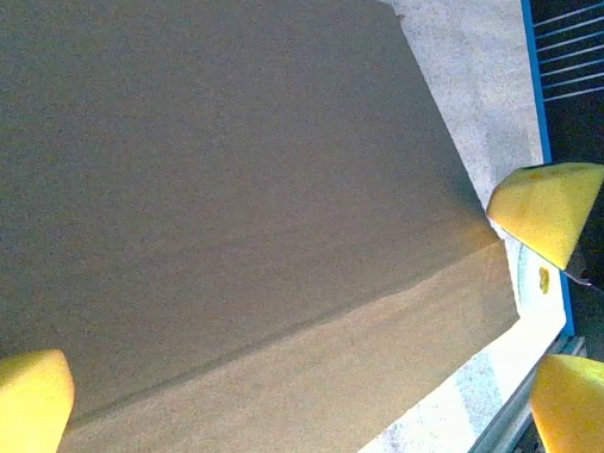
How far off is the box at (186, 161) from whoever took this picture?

14.4 centimetres

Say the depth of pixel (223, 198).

14.8 centimetres

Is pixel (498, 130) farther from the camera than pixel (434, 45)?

Yes

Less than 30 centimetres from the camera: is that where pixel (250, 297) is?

Yes

